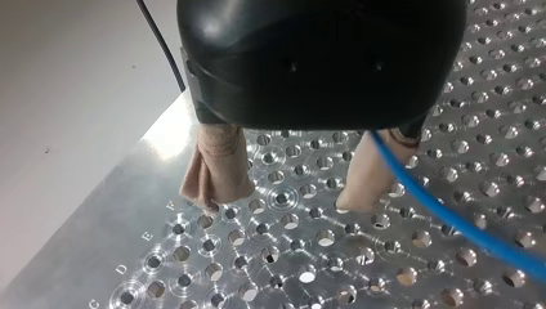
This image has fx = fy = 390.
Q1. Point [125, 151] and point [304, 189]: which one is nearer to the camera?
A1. point [304, 189]

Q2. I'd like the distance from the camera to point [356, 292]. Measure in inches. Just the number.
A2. 6.8

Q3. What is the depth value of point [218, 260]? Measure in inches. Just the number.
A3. 7.5

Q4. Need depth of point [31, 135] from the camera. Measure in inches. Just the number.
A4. 47.8

